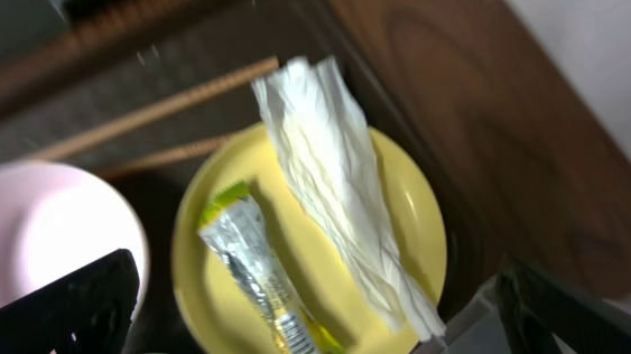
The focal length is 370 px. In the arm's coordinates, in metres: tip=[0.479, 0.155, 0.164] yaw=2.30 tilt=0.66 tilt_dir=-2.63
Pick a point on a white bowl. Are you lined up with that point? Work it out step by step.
White bowl: at (44, 219)
Going straight down, the gripper lands at: (274, 250)
Gap right in the picture ≈ -0.151 m
Gap up in the picture ≈ 0.020 m
Picture right, in the arm's axes = (cos(yaw), sin(yaw)) = (cos(2.30), sin(2.30)) = (-0.666, 0.746)
Picture up, in the arm's axes = (-sin(yaw), cos(yaw)) = (-0.746, -0.666)
Move = gap right × picture right + gap up × picture up = -0.151 × (-0.666, 0.746) + 0.020 × (-0.746, -0.666) = (0.086, -0.126) m
New position = tip + move = (0.479, 0.155) + (0.086, -0.126) = (0.565, 0.029) m
Length of the move = √(0.086² + (-0.126)²) = 0.153 m
Lined up (within 0.02 m)? 0.153 ≥ 0.02, so no
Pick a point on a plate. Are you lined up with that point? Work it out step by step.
Plate: at (226, 325)
Going straight down, the gripper lands at: (274, 250)
Gap right in the picture ≈ -0.030 m
Gap up in the picture ≈ -0.050 m
Picture right, in the arm's axes = (cos(yaw), sin(yaw)) = (cos(2.30), sin(2.30)) = (-0.666, 0.746)
Picture up, in the arm's axes = (-sin(yaw), cos(yaw)) = (-0.746, -0.666)
Move = gap right × picture right + gap up × picture up = -0.030 × (-0.666, 0.746) + (-0.050) × (-0.746, -0.666) = (0.057, 0.011) m
New position = tip + move = (0.479, 0.155) + (0.057, 0.011) = (0.536, 0.166) m
Length of the move = √(0.057² + 0.011²) = 0.058 m
Lined up (within 0.02 m)? 0.058 ≥ 0.02, so no
